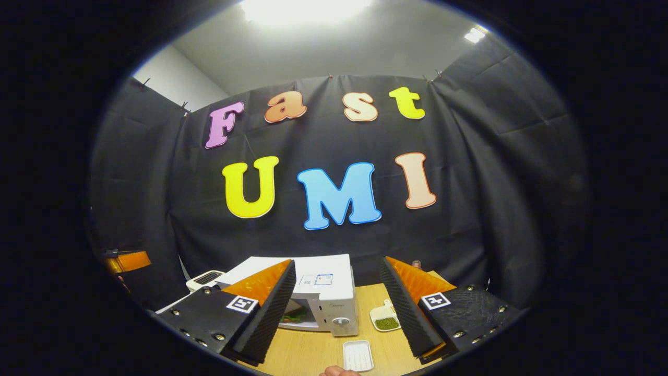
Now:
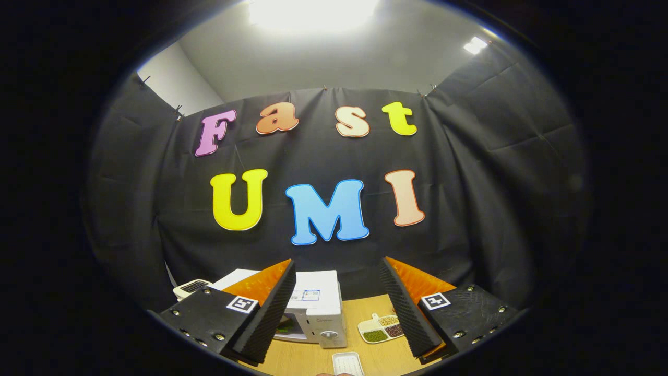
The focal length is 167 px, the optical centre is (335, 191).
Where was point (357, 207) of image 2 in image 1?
[368, 189]
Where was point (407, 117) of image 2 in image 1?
[414, 101]
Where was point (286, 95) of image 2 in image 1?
[292, 84]
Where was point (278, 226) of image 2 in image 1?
[291, 212]
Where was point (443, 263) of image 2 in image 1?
[456, 248]
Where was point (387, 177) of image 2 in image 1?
[397, 160]
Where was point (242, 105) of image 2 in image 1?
[249, 97]
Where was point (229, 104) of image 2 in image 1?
[236, 96]
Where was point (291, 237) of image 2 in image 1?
[304, 222]
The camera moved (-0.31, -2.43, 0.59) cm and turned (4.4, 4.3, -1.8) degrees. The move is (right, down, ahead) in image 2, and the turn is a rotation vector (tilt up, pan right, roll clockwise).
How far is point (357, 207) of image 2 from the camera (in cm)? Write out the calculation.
Same point in image 1: (368, 189)
Lens distortion: small
Without the rotation = (368, 189) rotated by (-4.4, -4.3, 1.8) degrees = (355, 203)
Disparity in y = 203 - 207 = -4 px, too small to triangulate
Depth by eye ~ 71.7 cm
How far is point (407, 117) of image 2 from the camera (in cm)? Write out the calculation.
Same point in image 1: (414, 101)
Lens distortion: too large to triangulate
Depth by eye ~ 84.0 cm
